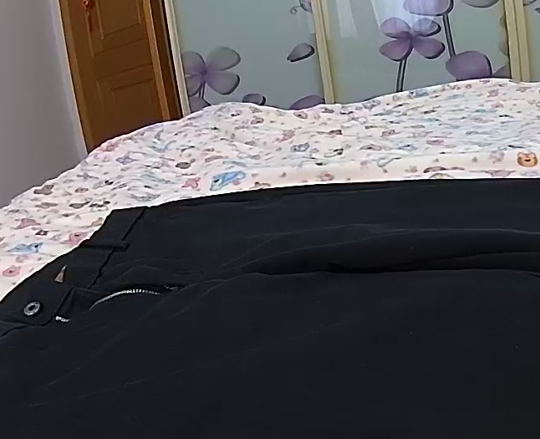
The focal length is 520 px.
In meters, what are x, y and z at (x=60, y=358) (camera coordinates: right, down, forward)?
(-0.124, 0.075, 0.274)

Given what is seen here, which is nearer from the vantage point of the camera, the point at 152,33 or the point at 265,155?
the point at 265,155

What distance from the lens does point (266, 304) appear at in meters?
0.289

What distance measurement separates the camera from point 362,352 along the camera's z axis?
227 millimetres

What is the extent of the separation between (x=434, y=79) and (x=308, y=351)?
6.937 ft

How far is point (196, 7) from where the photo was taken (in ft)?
7.685

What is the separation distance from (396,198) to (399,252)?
127mm

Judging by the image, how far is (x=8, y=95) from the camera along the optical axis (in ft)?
9.137

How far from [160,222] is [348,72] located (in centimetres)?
187.7

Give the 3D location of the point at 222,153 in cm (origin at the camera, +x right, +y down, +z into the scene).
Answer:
(-8.2, -11.5, 88.2)

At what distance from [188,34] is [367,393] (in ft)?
8.063

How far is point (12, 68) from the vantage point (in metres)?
2.819

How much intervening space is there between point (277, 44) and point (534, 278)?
2188 mm

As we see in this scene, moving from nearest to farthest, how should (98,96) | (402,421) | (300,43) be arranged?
(402,421)
(300,43)
(98,96)

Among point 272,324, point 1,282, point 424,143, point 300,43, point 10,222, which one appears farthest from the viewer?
point 300,43

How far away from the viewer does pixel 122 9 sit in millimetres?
2968

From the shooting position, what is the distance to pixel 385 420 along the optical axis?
18.2 cm

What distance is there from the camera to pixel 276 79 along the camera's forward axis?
7.688 ft

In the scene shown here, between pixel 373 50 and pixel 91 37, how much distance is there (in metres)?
1.972

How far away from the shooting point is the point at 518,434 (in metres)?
0.159

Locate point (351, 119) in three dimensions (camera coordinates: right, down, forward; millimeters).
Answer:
(166, -214, 1061)

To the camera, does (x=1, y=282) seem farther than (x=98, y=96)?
No

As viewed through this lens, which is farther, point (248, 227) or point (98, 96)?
point (98, 96)
